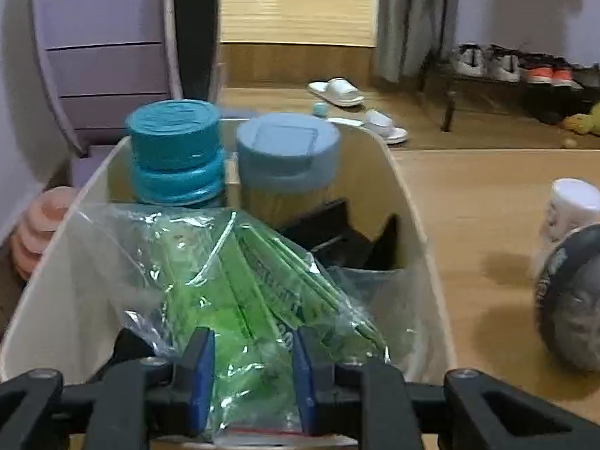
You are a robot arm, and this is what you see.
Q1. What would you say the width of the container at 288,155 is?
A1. ~4.6 cm.

